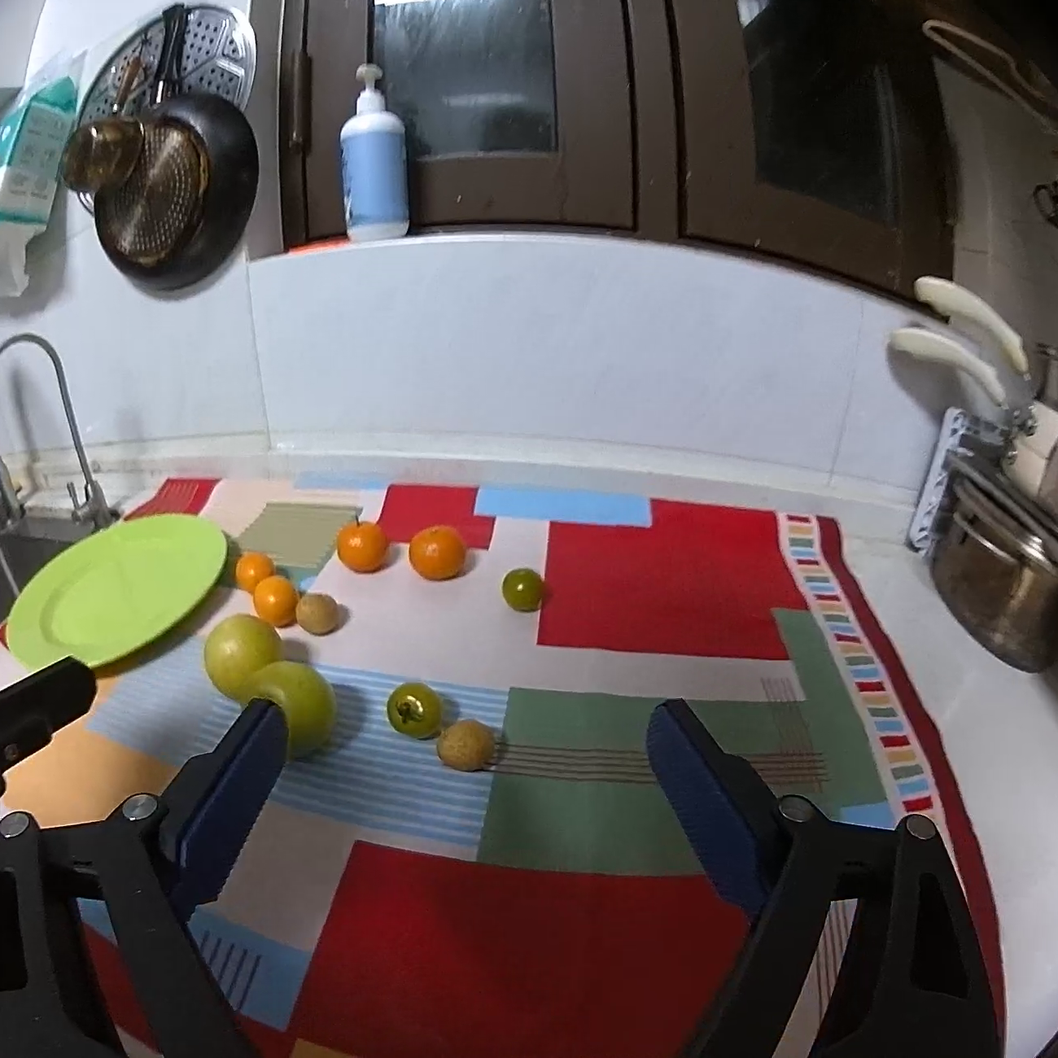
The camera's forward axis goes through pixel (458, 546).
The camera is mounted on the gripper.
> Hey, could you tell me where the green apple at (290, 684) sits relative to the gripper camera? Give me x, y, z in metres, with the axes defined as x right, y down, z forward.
[-0.085, 0.060, 0.225]
